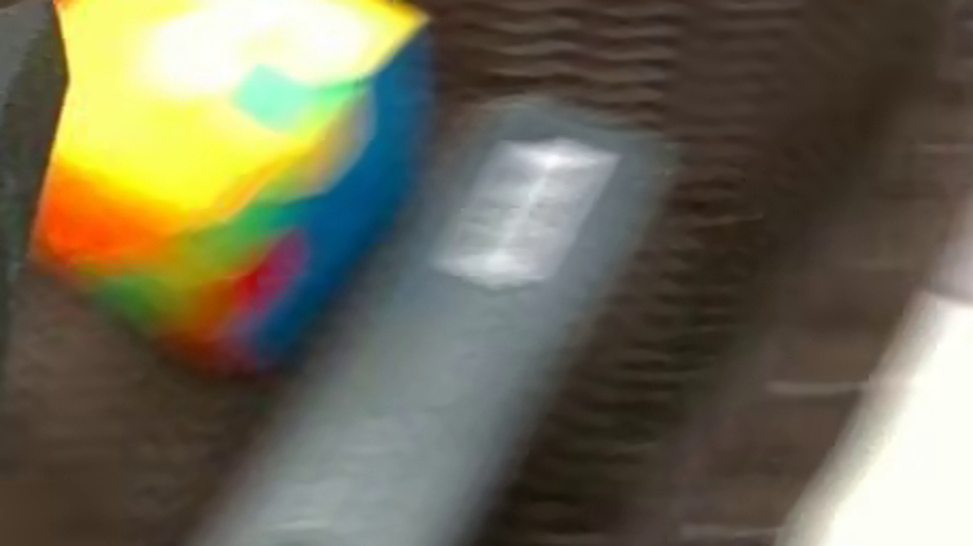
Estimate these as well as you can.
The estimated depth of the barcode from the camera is 0.284 metres.
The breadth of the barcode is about 0.022 metres.
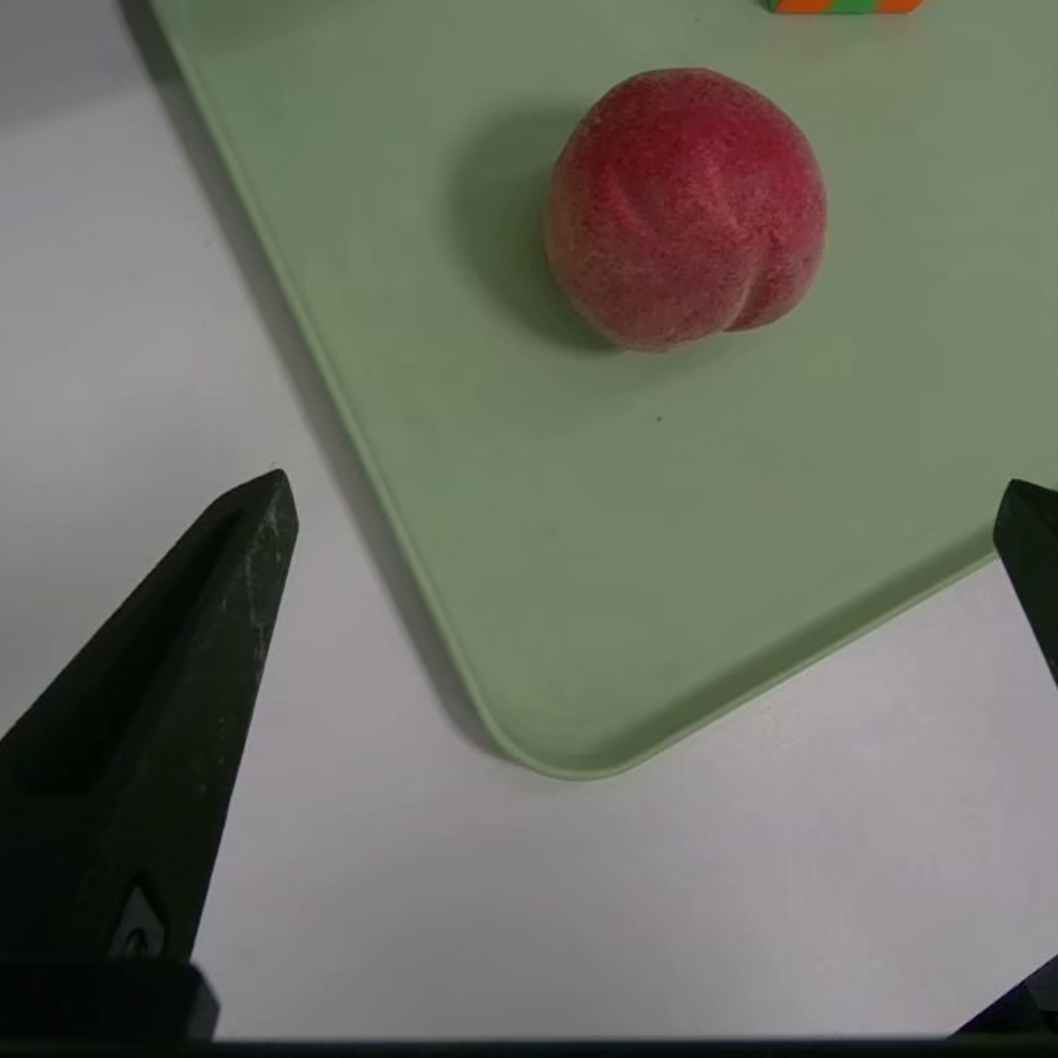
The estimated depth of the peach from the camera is 0.220 metres.
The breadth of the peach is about 0.070 metres.
